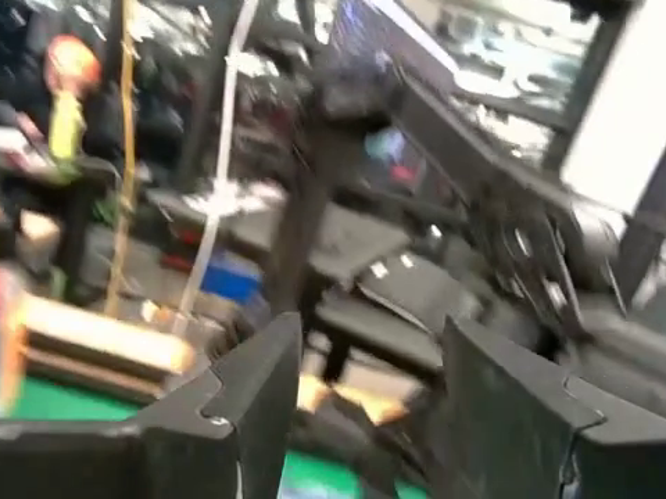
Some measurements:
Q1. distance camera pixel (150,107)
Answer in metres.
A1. 2.363 m.

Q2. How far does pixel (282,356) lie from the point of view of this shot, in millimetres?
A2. Pixel (282,356) sits about 80 mm away.

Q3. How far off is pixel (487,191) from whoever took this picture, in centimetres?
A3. 31.5 cm from the camera.

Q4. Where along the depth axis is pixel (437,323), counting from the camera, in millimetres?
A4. About 825 mm from the camera.

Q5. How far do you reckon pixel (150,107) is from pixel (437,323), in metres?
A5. Best guess: 2.126 m.

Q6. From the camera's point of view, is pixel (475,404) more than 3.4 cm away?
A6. Yes

